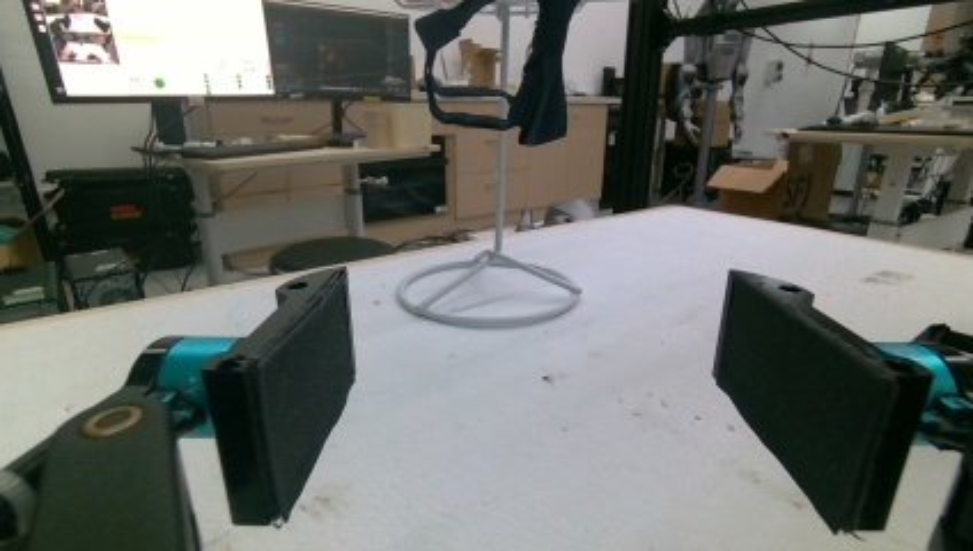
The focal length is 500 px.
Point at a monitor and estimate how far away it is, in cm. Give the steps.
Location: (338, 47)
Edge pixels: (271, 50), (409, 50)
Size in the image = 409 - 271 = 138 px
Real size ≈ 51.3 cm
Depth = focal length × real size / size in the image = 500 × 51.3 / 138 = 185.9 cm
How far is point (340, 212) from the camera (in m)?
2.058
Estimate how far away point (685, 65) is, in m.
3.363
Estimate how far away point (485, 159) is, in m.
3.193
